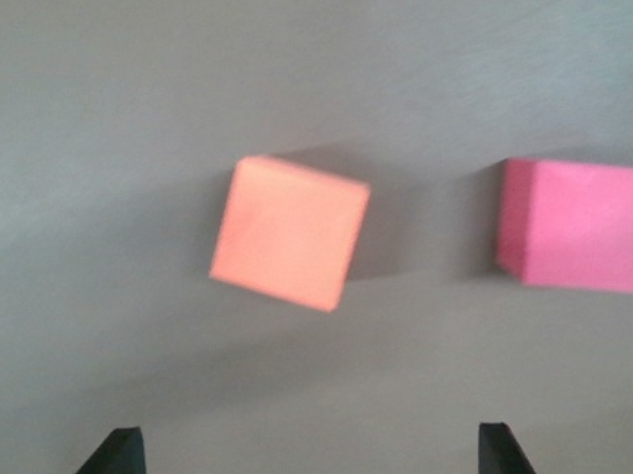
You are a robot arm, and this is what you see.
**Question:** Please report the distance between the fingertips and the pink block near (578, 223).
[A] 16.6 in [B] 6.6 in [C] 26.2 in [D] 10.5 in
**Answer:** B

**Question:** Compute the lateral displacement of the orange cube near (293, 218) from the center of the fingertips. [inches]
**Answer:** 0.6 in to the left

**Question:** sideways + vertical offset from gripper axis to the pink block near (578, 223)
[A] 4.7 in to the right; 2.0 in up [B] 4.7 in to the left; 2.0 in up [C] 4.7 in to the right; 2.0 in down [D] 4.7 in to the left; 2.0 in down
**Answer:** A

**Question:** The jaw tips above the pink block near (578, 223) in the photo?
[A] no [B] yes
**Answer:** A

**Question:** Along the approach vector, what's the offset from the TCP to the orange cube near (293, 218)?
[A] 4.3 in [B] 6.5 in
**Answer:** A

